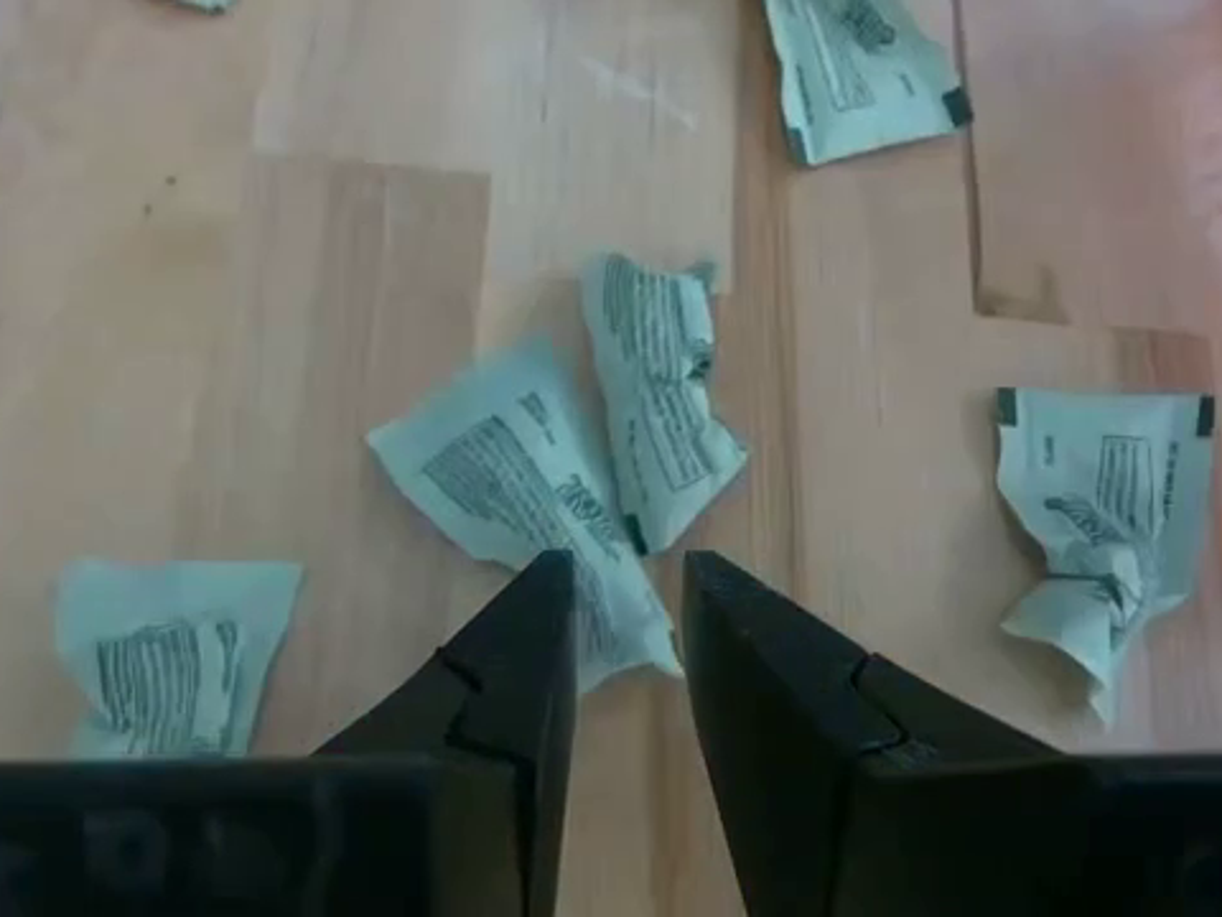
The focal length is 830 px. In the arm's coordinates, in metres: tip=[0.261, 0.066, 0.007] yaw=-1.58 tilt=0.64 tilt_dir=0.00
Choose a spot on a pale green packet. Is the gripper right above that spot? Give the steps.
Pale green packet: at (1108, 454)
Going straight down, the gripper lands at: (637, 606)
Gap right in the image: about 0.078 m
Gap up in the image: about 0.026 m
Image right, in the arm's axes = (cos(yaw), sin(yaw)) = (cos(-1.58), sin(-1.58)) = (-0.009, -1.000)
Image up, in the arm's axes = (-sin(yaw), cos(yaw)) = (1.000, -0.009)
Move = gap right * image right + gap up * image up = 0.078 * (-0.009, -1.000) + 0.026 * (1.000, -0.009) = (0.025, -0.078) m
Goal = tip + move = (0.261, 0.066) + (0.025, -0.078) = (0.286, -0.012) m
Length of the move = sqrt(0.025^2 + (-0.078)^2) = 0.082 m
Lined up (within 0.02 m)? 0.082 >= 0.02, so no
